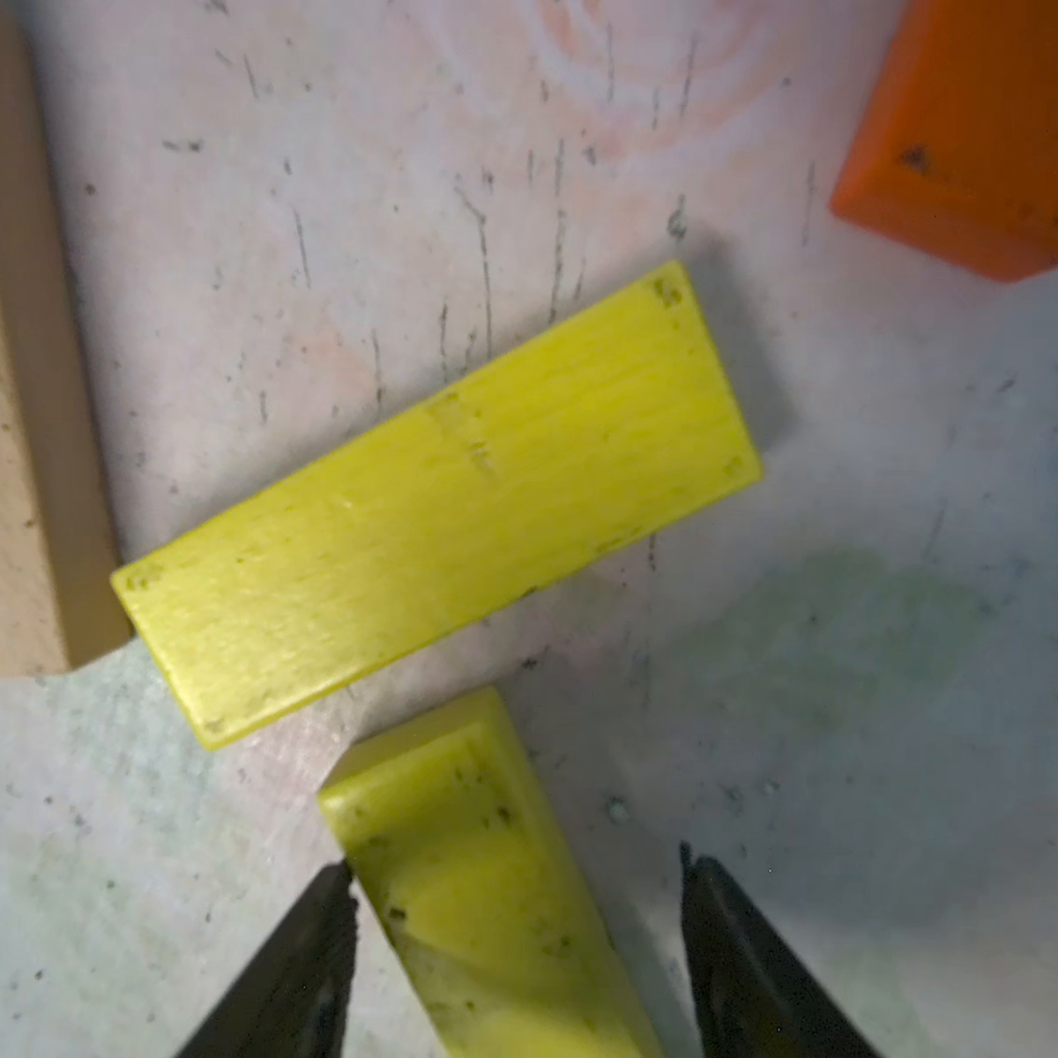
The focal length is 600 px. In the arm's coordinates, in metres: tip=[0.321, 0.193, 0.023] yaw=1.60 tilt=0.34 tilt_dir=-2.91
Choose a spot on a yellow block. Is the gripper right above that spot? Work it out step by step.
Yellow block: at (458, 824)
Spot straight below the gripper: (508, 888)
Gap right in the picture: about -0.007 m
Gap up in the picture: about 0.014 m
Picture right, in the arm's axes = (cos(yaw), sin(yaw)) = (cos(1.60), sin(1.60)) = (-0.029, 1.000)
Picture up, in the arm's axes = (-sin(yaw), cos(yaw)) = (-1.000, -0.029)
Move = gap right * picture right + gap up * picture up = -0.007 * (-0.029, 1.000) + 0.014 * (-1.000, -0.029) = (-0.014, -0.007) m
New position = tip + move = (0.321, 0.193) + (-0.014, -0.007) = (0.307, 0.186) m
Distance to move = sqrt((-0.014)^2 + (-0.007)^2) = 0.016 m
Lined up (within 0.02 m)? 0.016 < 0.02, so yes
